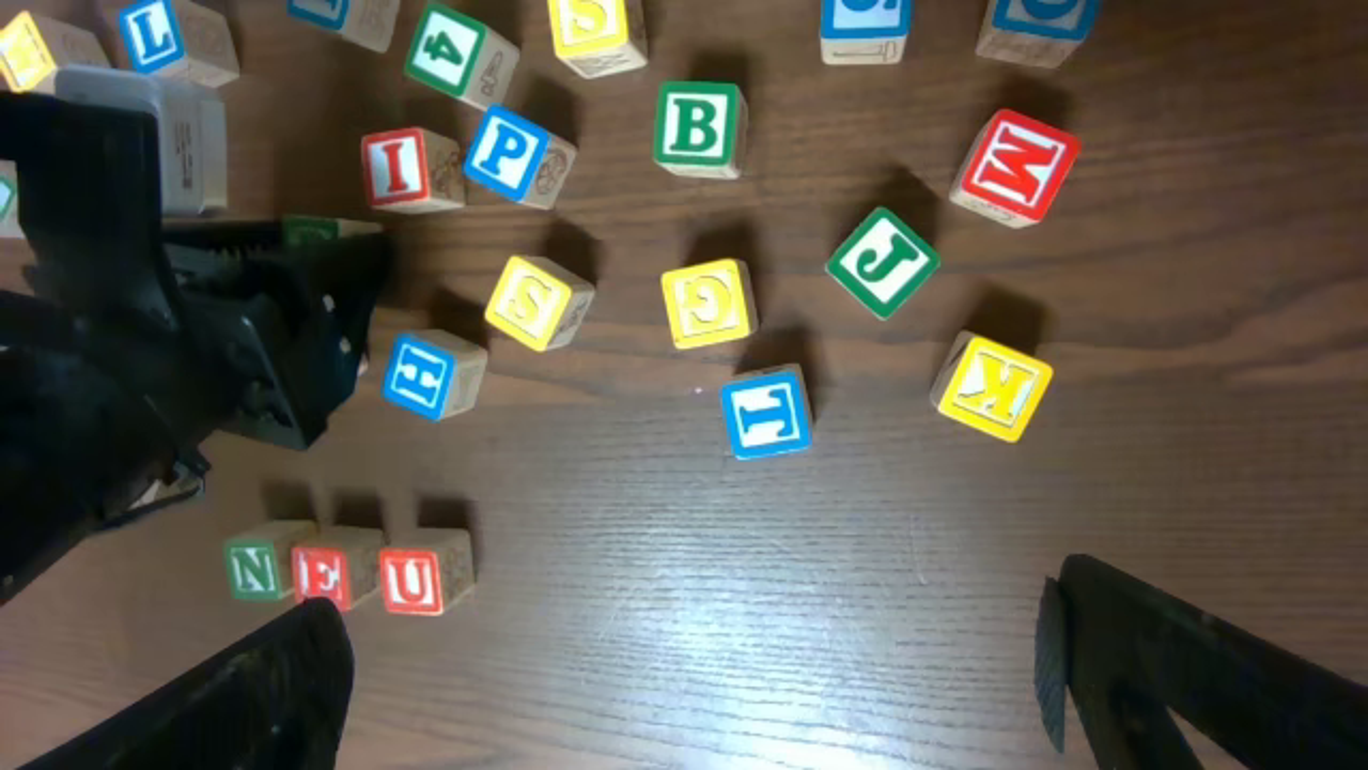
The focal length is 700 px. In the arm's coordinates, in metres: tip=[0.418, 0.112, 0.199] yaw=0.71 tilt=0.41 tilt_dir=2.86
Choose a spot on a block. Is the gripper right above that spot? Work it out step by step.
Block: at (1022, 152)
Going straight down, the gripper lands at: (786, 435)
Gap right in the picture ≈ 0.077 m
Gap up in the picture ≈ 0.101 m
Picture right, in the arm's axes = (cos(yaw), sin(yaw)) = (cos(0.71), sin(0.71)) = (0.758, 0.652)
Picture up, in the arm's axes = (-sin(yaw), cos(yaw)) = (-0.652, 0.758)
Move = gap right × picture right + gap up × picture up = 0.077 × (0.758, 0.652) + 0.101 × (-0.652, 0.758) = (-0.007, 0.127) m
New position = tip + move = (0.418, 0.112) + (-0.007, 0.127) = (0.411, 0.239) m
Distance to move = √((-0.007)² + 0.127²) = 0.127 m
Lined up (within 0.02 m)? 0.127 ≥ 0.02, so no
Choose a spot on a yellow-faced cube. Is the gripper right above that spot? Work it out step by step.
Yellow-faced cube: at (710, 302)
Going straight down, the gripper lands at: (786, 435)
Gap right in the picture ≈ -0.029 m
Gap up in the picture ≈ 0.050 m
Picture right, in the arm's axes = (cos(yaw), sin(yaw)) = (cos(0.71), sin(0.71)) = (0.758, 0.652)
Picture up, in the arm's axes = (-sin(yaw), cos(yaw)) = (-0.652, 0.758)
Move = gap right × picture right + gap up × picture up = -0.029 × (0.758, 0.652) + 0.050 × (-0.652, 0.758) = (-0.055, 0.019) m
New position = tip + move = (0.418, 0.112) + (-0.055, 0.019) = (0.363, 0.131) m
Distance to move = √((-0.055)² + 0.019²) = 0.058 m
Lined up (within 0.02 m)? 0.058 ≥ 0.02, so no
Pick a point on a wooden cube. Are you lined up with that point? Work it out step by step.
Wooden cube: at (411, 159)
Going straight down, the gripper lands at: (786, 435)
Gap right in the picture ≈ -0.156 m
Gap up in the picture ≈ 0.109 m
Picture right, in the arm's axes = (cos(yaw), sin(yaw)) = (cos(0.71), sin(0.71)) = (0.758, 0.652)
Picture up, in the arm's axes = (-sin(yaw), cos(yaw)) = (-0.652, 0.758)
Move = gap right × picture right + gap up × picture up = -0.156 × (0.758, 0.652) + 0.109 × (-0.652, 0.758) = (-0.189, -0.019) m
New position = tip + move = (0.418, 0.112) + (-0.189, -0.019) = (0.229, 0.093) m
Distance to move = √((-0.189)² + (-0.019)²) = 0.190 m
Lined up (within 0.02 m)? 0.190 ≥ 0.02, so no
